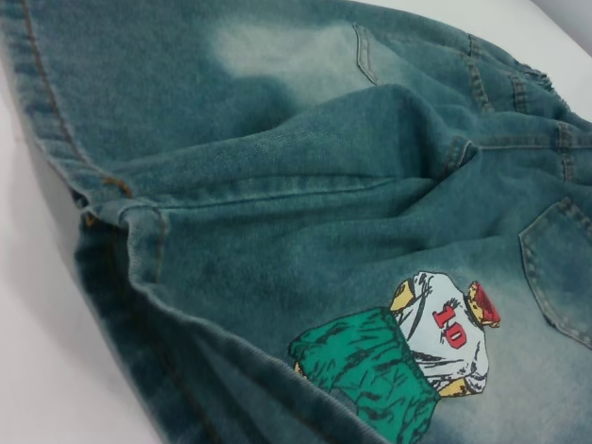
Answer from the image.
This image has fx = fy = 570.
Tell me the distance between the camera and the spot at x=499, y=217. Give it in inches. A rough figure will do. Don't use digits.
fifteen inches
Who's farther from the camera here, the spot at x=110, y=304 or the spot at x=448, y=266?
the spot at x=448, y=266
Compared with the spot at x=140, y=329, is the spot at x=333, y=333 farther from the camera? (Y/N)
Y
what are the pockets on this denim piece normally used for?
they're used for carrying small things like keys or coins.
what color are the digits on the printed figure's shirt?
they're red
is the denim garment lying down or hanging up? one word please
lying
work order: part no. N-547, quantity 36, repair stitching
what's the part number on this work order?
the part number is N-547.
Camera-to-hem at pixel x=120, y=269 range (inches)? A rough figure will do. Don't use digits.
eight inches
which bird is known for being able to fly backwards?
the hummingbird
